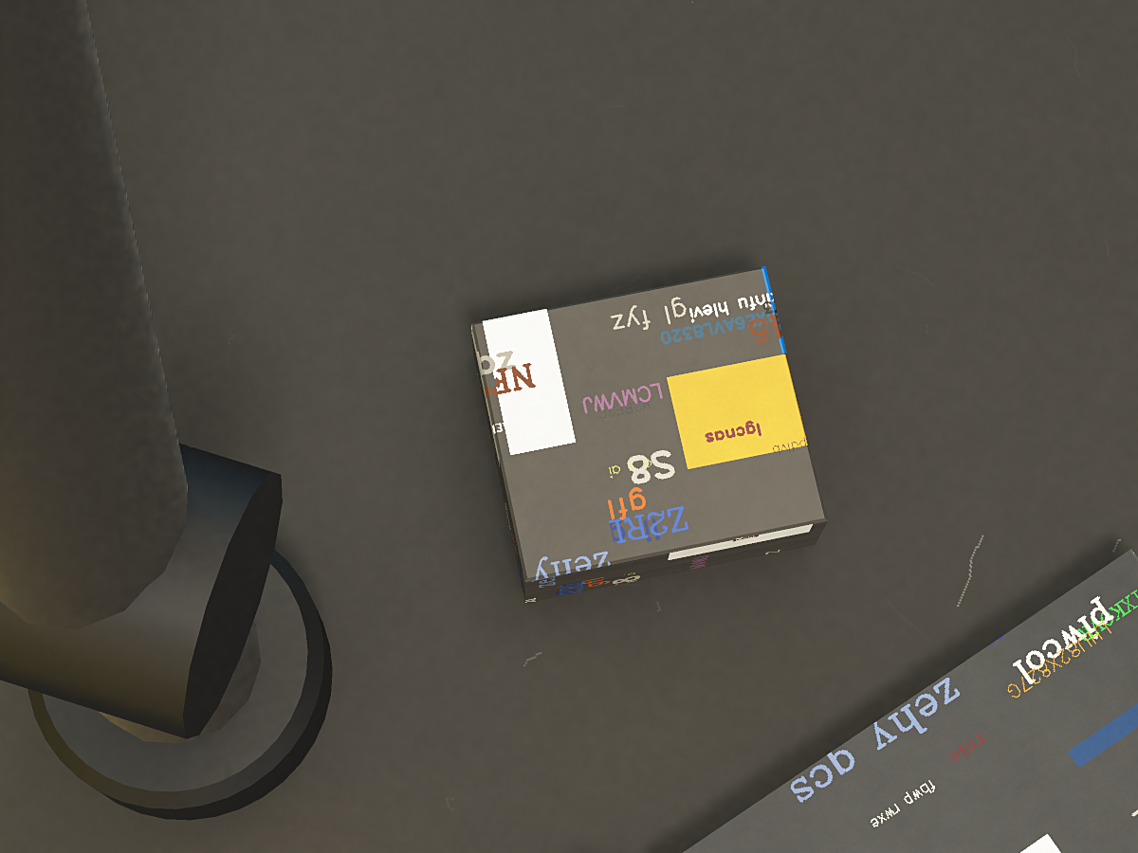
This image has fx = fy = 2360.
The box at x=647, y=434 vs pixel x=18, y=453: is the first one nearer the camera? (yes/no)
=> No
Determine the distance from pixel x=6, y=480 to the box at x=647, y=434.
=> Close to 263 mm.
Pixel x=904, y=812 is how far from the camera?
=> 624 mm or so.
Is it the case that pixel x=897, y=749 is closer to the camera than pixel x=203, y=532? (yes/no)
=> No
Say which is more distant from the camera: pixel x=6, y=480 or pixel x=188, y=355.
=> Pixel x=188, y=355 is further.
